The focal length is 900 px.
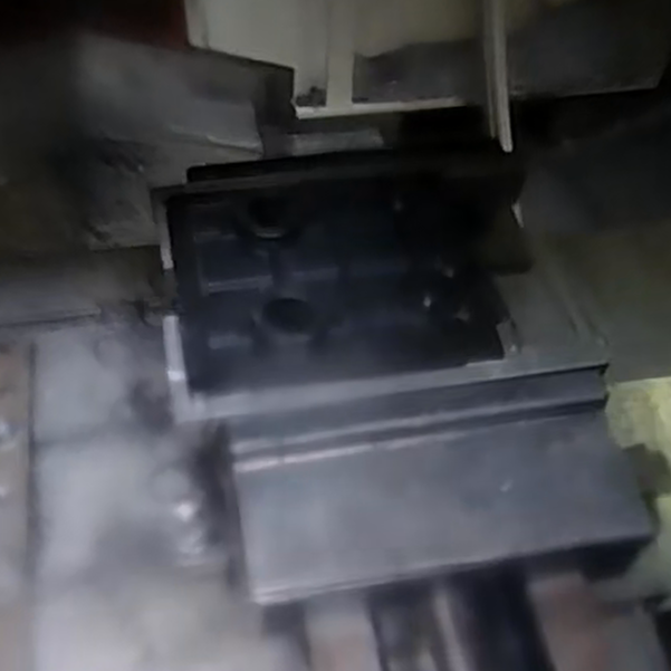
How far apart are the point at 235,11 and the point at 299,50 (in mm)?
149

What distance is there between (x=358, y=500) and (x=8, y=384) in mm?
446

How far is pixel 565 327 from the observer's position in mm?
1032

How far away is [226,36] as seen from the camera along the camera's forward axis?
1.616m

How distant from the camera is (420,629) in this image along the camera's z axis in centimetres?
70.8

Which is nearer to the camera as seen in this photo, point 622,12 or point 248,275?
point 248,275

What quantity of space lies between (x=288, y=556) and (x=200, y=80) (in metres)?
1.208

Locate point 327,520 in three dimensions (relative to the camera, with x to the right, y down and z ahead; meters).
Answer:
(-0.006, 0.137, 0.658)

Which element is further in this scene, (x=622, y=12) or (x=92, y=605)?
(x=622, y=12)

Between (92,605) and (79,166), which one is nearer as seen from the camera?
(92,605)

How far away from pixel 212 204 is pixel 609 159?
1385 millimetres

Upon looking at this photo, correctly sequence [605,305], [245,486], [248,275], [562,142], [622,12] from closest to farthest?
[245,486] → [248,275] → [605,305] → [622,12] → [562,142]

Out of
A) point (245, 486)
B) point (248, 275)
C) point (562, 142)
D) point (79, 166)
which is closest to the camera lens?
point (245, 486)

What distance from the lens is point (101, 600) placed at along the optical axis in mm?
767

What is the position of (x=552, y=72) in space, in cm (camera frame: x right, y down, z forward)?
(45.9, -55.7, 192.1)

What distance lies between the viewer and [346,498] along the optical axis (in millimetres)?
664

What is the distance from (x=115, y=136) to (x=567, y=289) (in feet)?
2.897

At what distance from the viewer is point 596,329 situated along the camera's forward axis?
41.85 inches

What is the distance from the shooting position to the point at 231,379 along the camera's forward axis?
0.689 m

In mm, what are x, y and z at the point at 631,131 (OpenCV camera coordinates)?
(619, -427, 1892)

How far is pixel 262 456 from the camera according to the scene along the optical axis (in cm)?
66.6

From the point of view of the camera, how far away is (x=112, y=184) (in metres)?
1.481

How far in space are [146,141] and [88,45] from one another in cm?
18.4
